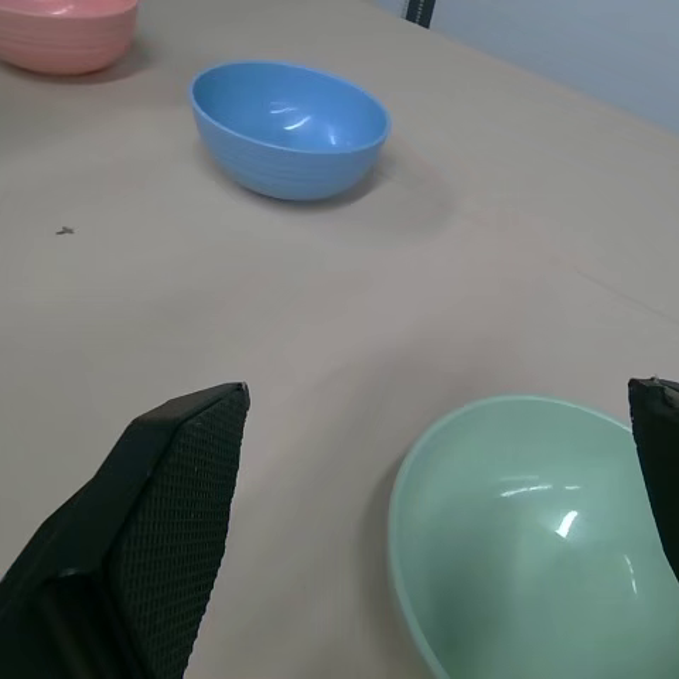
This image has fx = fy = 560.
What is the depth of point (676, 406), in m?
0.084
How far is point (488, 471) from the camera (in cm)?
23.7
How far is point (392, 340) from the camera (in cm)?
30.7
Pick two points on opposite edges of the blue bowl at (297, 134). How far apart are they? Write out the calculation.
Real size ≈ 12.2 cm
Endpoints: (191, 104), (376, 157)
Size in the image = √((376 - 191)² + (157 - 104)²) = 192 px
